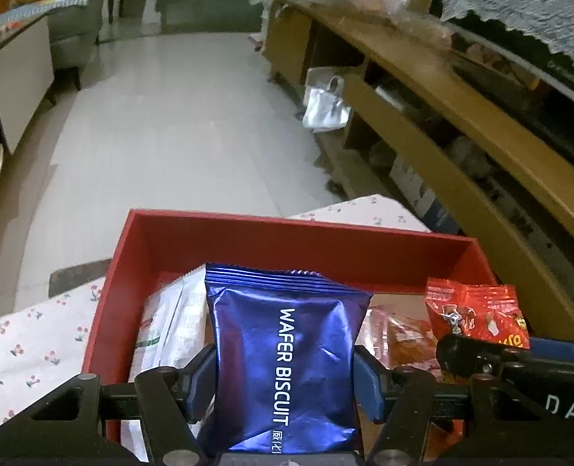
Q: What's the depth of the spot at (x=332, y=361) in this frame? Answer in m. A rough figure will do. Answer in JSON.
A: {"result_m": 0.14}
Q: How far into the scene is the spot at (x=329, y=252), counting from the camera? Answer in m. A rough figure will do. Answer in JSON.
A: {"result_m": 0.28}
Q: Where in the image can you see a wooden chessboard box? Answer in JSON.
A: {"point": null}
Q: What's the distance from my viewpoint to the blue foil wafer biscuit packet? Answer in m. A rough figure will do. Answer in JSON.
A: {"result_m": 0.14}
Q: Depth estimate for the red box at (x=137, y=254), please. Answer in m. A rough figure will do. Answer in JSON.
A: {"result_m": 0.25}
